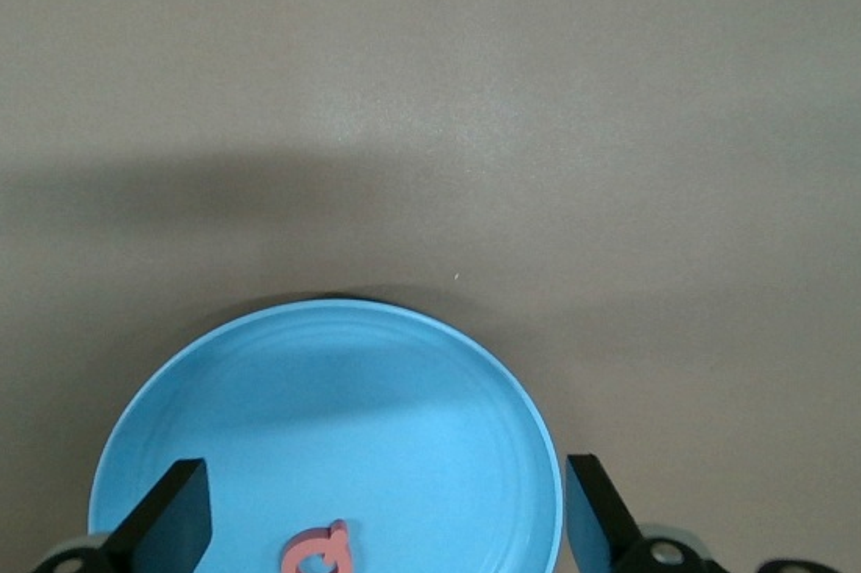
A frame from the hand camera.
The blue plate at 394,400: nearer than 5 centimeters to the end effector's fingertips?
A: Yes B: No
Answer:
B
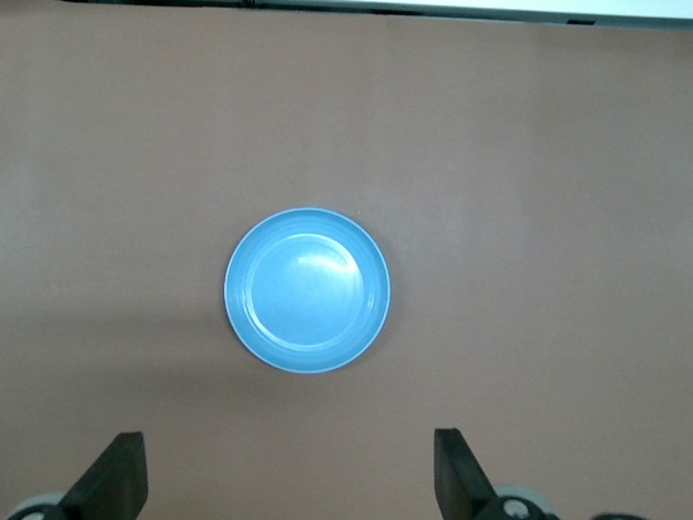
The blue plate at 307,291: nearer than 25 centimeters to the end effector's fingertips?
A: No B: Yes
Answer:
A
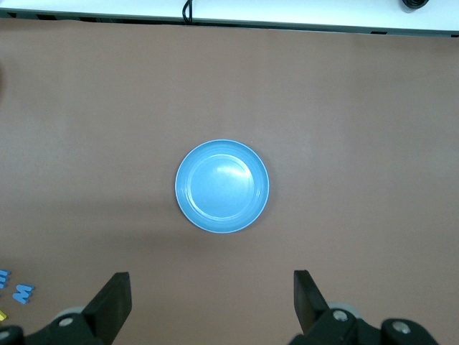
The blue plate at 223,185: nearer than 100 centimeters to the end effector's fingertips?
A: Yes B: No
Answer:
A
